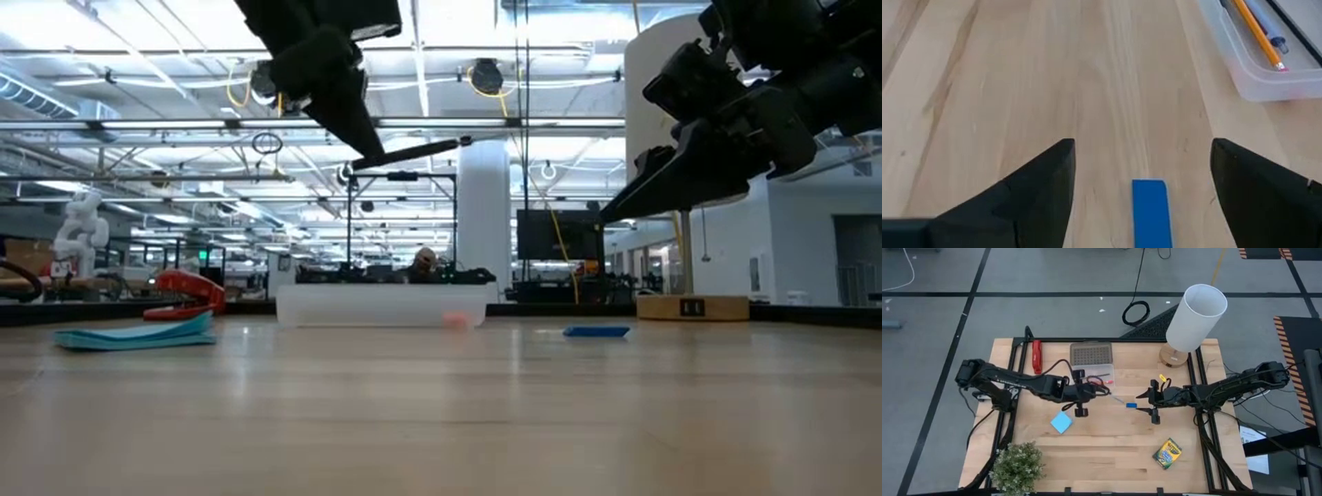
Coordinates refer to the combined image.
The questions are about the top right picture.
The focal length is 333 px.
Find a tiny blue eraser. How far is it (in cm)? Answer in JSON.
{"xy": [1151, 222], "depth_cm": 18.5}
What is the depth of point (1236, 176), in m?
0.09
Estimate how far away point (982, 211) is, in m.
0.06
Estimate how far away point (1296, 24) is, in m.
0.30
